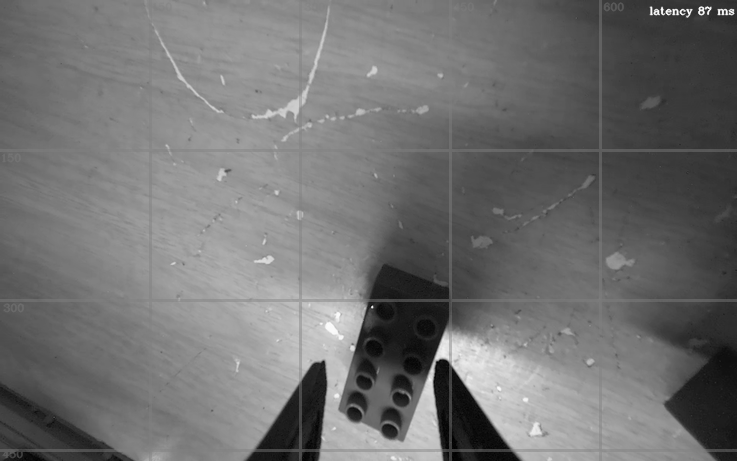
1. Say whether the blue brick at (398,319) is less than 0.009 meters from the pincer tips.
no
